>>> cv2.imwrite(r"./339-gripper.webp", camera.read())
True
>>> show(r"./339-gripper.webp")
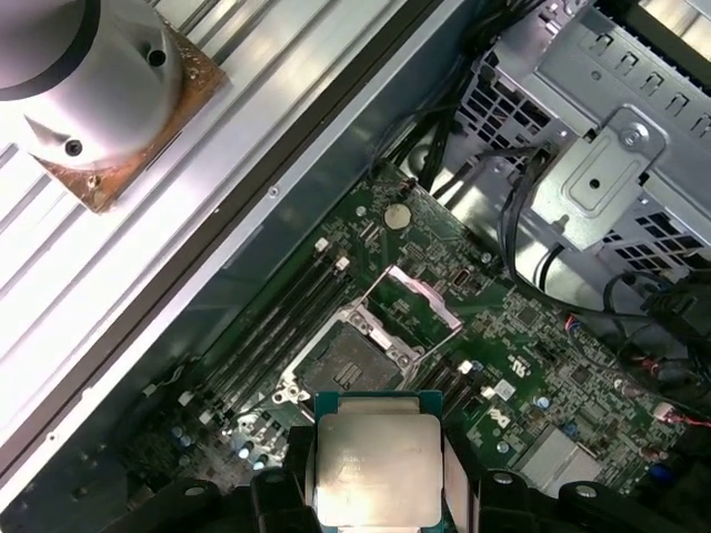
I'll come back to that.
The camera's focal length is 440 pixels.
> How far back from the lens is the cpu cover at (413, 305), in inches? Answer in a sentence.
The image puts the cpu cover at (413, 305) at a depth of 13.1 in.
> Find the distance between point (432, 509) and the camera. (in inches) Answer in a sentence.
Relative to the camera, point (432, 509) sits at a depth of 5.8 in.
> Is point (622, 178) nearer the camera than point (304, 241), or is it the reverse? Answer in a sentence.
Comparing point (622, 178) and point (304, 241), the smaller distance from the camera belongs to point (622, 178).
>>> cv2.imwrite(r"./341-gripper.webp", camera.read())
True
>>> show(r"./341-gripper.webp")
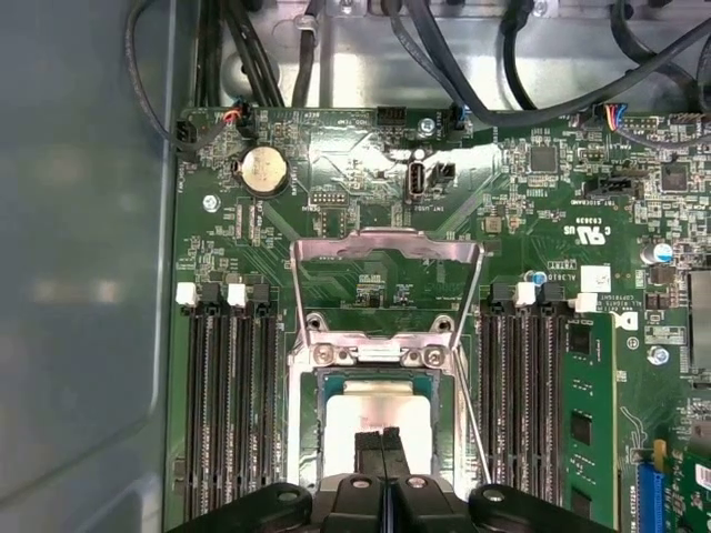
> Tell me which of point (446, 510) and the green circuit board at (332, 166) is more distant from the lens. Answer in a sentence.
Between the green circuit board at (332, 166) and point (446, 510), the one that lies farther from the camera is the green circuit board at (332, 166).
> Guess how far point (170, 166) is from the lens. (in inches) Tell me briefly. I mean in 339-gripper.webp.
Point (170, 166) has a depth from the camera of 14.3 in.
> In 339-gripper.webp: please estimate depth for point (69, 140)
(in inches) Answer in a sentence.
From where the picture was taken, point (69, 140) is about 12.9 in away.
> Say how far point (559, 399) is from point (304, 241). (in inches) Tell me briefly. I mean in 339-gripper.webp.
Point (559, 399) and point (304, 241) sit about 8.8 in from each other.
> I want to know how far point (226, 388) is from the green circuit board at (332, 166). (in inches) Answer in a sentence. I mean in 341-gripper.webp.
In the real scene, point (226, 388) and the green circuit board at (332, 166) are separated by 4.2 in, point to point.
